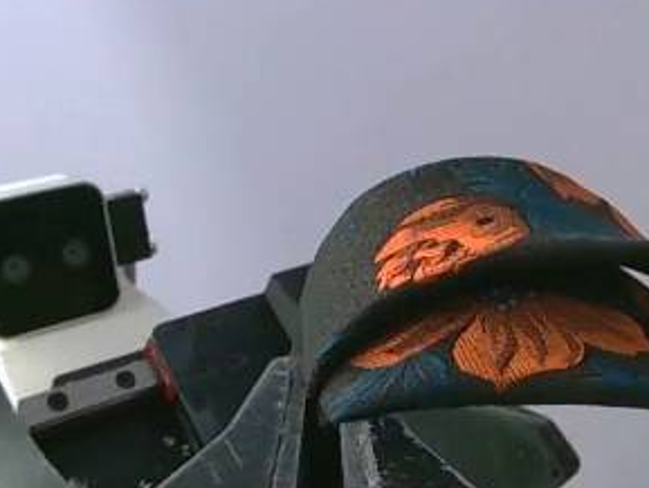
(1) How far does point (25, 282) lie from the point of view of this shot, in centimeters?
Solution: approximately 25.1cm
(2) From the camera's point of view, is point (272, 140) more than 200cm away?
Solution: no
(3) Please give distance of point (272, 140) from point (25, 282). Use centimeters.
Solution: approximately 41.1cm
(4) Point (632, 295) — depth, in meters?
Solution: approximately 0.130m
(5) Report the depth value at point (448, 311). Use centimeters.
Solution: approximately 12.4cm
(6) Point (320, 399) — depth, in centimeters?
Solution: approximately 11.9cm
